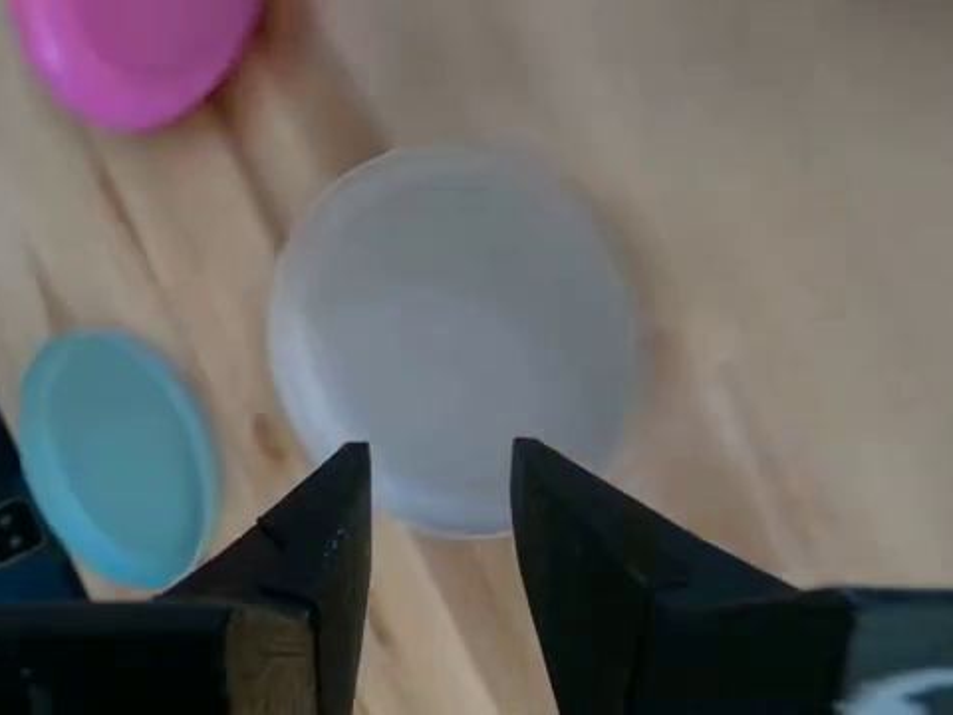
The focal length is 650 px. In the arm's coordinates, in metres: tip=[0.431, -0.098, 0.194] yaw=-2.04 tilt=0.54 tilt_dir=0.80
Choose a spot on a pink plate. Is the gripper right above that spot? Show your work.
Pink plate: pixel (134, 58)
Spot straight below the gripper: (638, 321)
Gap right in the picture: about -0.278 m
Gap up in the picture: about 0.134 m
Picture right, in the arm's axes = (cos(yaw), sin(yaw)) = (cos(-2.04), sin(-2.04)) = (-0.452, -0.892)
Picture up, in the arm's axes = (-sin(yaw), cos(yaw)) = (0.892, -0.452)
Move = gap right * picture right + gap up * picture up = -0.278 * (-0.452, -0.892) + 0.134 * (0.892, -0.452) = (0.245, 0.187) m
Goal = tip + move = (0.431, -0.098) + (0.245, 0.187) = (0.676, 0.089) m
Length of the move = sqrt(0.245^2 + 0.187^2) = 0.308 m
Lined up (within 0.02 m)? 0.308 >= 0.02, so no
